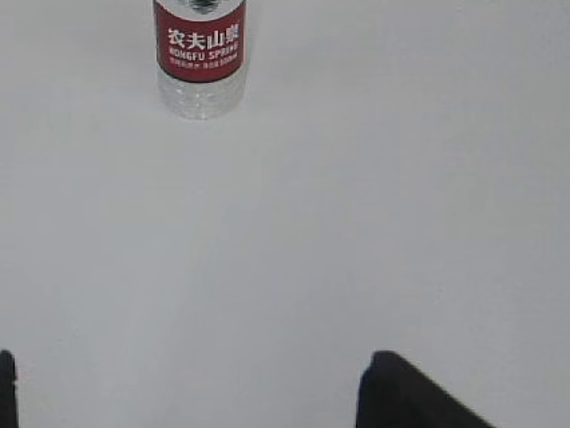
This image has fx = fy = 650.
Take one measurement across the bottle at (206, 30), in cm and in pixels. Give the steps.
True span ≈ 5.8 cm
Endpoints: (157, 30), (244, 30)
Span in pixels = 244 − 157 = 87 px
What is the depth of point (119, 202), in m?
0.439
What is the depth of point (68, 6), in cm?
57.5
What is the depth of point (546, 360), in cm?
36.2
